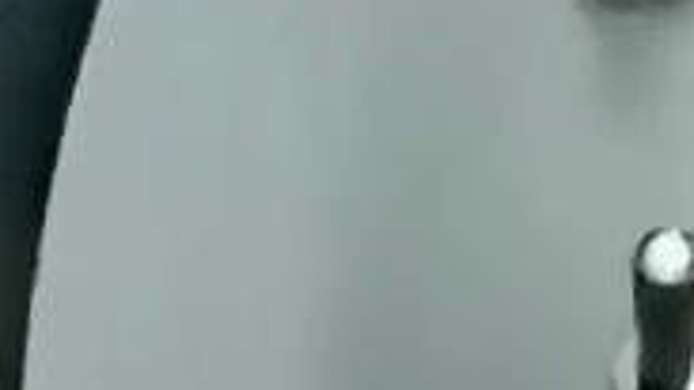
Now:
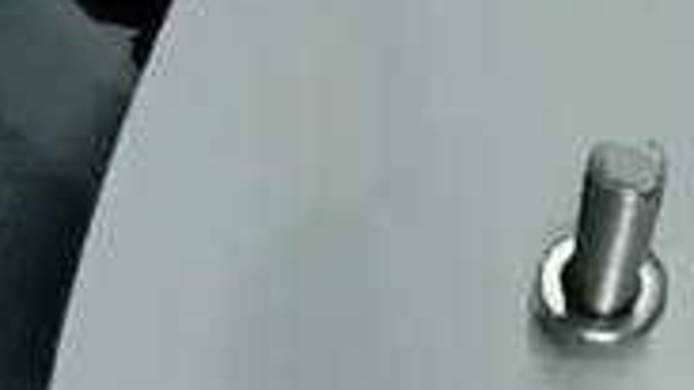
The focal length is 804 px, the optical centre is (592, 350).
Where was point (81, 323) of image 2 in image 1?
[89, 97]
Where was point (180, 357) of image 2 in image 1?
[189, 103]
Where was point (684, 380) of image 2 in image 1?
out of view
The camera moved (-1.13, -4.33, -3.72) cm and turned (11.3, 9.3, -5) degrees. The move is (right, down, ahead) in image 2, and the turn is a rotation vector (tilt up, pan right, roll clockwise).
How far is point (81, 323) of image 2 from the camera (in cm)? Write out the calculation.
Match in image 1: (89, 97)
Lens distortion: too large to triangulate
Depth by eye ≈ 21.8 cm
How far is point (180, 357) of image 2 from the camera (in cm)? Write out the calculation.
Match in image 1: (189, 103)
Lens distortion: too large to triangulate
Depth by eye ≈ 21.8 cm
